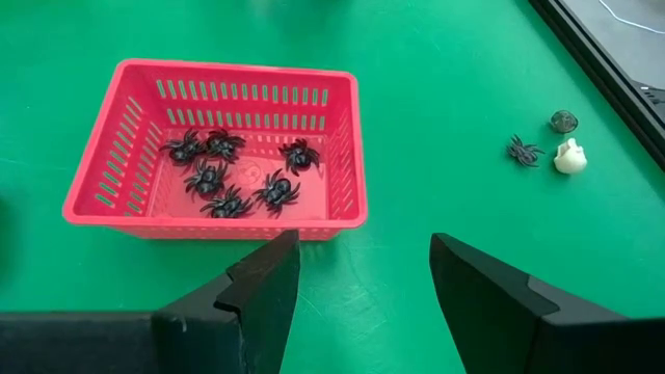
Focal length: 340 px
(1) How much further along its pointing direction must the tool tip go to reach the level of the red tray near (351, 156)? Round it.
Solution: 0.10 m.
